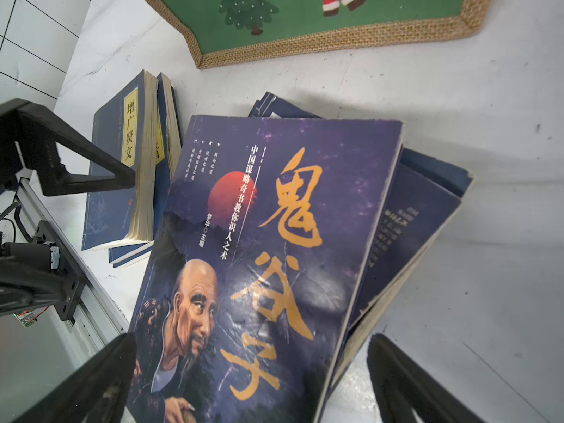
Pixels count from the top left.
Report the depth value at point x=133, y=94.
26 cm

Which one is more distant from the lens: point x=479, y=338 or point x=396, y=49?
point x=396, y=49

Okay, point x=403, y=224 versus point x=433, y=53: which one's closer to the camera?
point x=403, y=224

